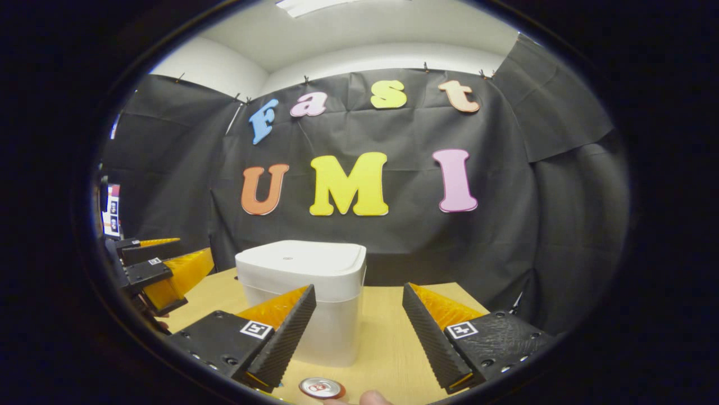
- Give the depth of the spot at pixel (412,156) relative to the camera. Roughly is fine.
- 71 cm.
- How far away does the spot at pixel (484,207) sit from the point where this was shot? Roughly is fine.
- 61 cm.
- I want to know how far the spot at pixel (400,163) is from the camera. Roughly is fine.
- 72 cm.
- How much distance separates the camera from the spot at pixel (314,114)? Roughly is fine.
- 83 cm.
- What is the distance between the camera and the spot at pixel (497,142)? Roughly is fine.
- 58 cm.
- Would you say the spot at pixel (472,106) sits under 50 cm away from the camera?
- No.
